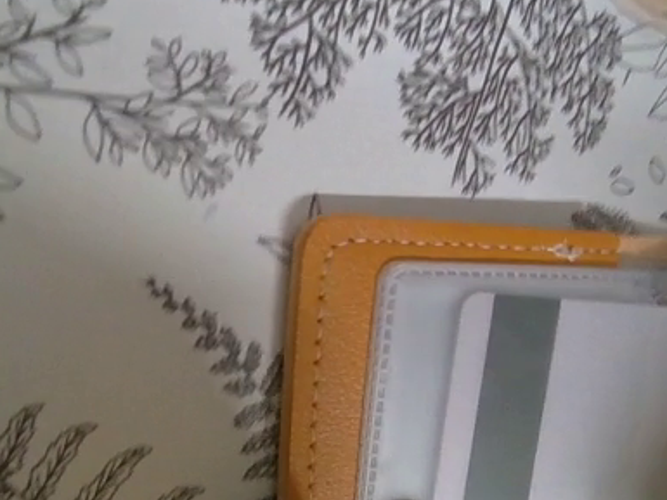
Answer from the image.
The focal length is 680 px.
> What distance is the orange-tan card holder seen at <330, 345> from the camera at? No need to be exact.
9 cm
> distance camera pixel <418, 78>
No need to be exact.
10 cm
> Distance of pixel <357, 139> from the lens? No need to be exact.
10 cm
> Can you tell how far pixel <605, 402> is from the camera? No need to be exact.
11 cm
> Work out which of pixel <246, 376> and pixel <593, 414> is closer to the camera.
Pixel <246, 376>
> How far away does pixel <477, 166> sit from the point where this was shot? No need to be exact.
11 cm
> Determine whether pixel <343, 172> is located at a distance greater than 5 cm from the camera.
Yep
